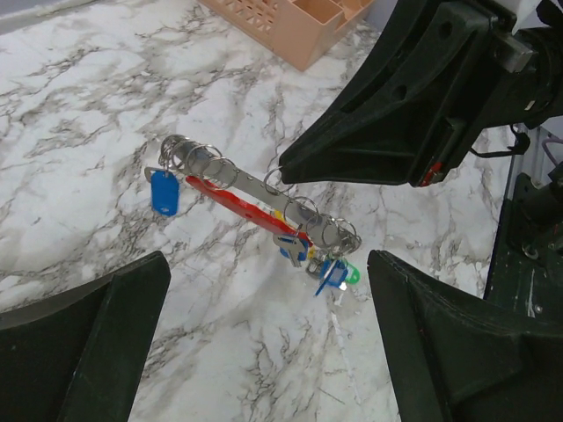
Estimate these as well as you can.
The camera sees pixel (480,279) at a depth of 0.49 meters.
Measured from the camera, pixel (249,410) is 0.31 meters away.
Pixel (11,208) sits 0.33 meters from the camera.
